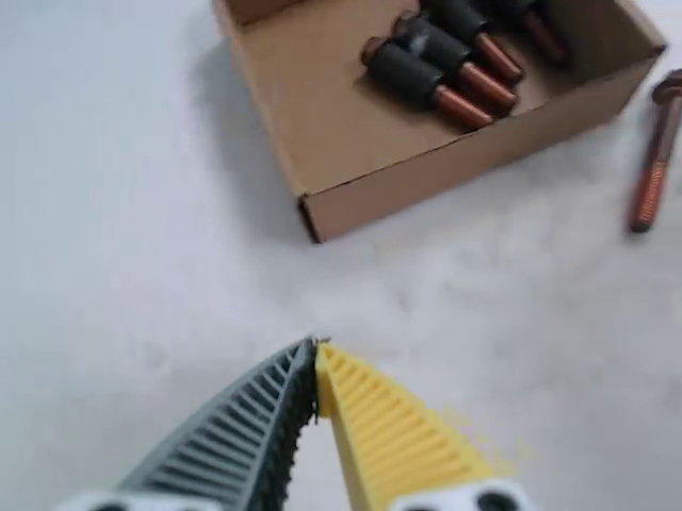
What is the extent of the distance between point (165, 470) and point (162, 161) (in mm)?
212

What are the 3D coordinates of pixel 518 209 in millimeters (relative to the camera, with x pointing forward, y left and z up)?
(217, -79, 21)

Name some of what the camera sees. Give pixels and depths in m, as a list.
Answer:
- cardboard box [353,116]: 0.246 m

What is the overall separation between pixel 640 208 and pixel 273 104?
0.182 meters

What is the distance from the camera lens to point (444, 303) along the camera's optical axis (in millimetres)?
207

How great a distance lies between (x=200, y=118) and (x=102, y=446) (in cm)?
17.3

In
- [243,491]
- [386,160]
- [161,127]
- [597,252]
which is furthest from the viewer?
[161,127]

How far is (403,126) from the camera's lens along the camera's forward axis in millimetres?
239

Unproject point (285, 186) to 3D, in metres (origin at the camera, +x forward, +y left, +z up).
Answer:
(0.244, 0.029, 0.035)

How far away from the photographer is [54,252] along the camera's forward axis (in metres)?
0.254

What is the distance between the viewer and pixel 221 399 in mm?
103

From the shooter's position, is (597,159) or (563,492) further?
(597,159)

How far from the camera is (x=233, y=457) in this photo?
86 millimetres

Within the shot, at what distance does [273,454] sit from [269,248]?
148 millimetres

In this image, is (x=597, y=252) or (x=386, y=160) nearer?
(x=597, y=252)

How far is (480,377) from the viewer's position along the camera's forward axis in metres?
0.194

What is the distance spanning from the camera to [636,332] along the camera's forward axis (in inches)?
7.46

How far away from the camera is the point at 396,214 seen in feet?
0.744
